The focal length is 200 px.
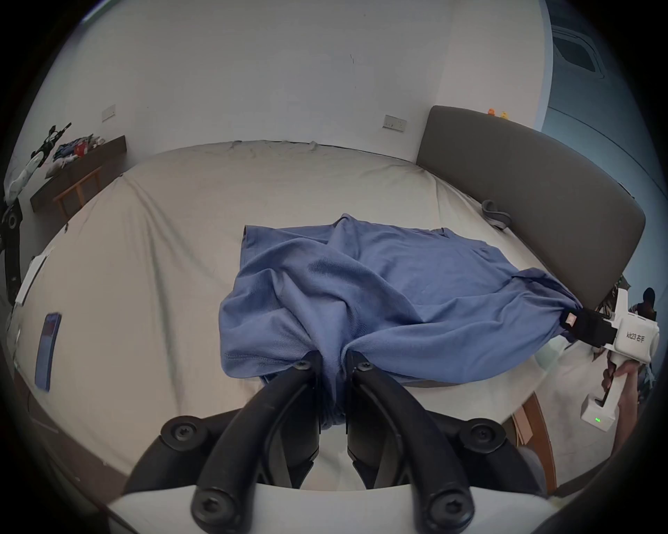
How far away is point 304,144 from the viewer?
1070 millimetres

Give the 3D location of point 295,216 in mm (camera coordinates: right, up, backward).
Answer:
(-82, 110, -404)

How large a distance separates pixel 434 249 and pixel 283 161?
0.682m

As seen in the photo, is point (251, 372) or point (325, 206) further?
point (325, 206)

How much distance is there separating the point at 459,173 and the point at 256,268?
122.3 centimetres

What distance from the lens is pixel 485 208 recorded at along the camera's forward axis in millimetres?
677

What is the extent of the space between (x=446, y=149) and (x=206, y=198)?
1.320m

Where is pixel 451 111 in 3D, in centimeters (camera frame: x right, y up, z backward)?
(74.7, 99.9, -84.4)

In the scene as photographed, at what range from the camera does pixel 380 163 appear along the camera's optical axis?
966mm

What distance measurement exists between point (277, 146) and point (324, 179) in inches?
23.14

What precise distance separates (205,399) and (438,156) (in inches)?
59.77

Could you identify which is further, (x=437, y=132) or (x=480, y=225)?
(x=437, y=132)

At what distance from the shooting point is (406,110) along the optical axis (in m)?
1.054

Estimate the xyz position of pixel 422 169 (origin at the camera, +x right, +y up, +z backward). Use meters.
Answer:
(0.593, 0.665, -1.145)

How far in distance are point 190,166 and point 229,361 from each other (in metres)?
0.880

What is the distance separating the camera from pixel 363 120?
1.088 metres

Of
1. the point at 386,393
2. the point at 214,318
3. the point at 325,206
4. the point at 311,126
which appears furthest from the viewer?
the point at 311,126

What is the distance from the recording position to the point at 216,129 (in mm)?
917

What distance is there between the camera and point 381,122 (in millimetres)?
1110

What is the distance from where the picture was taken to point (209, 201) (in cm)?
41.0

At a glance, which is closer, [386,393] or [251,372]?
[386,393]

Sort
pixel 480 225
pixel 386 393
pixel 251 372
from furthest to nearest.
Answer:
pixel 480 225 > pixel 251 372 > pixel 386 393

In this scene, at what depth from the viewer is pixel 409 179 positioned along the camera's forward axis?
81.6 cm
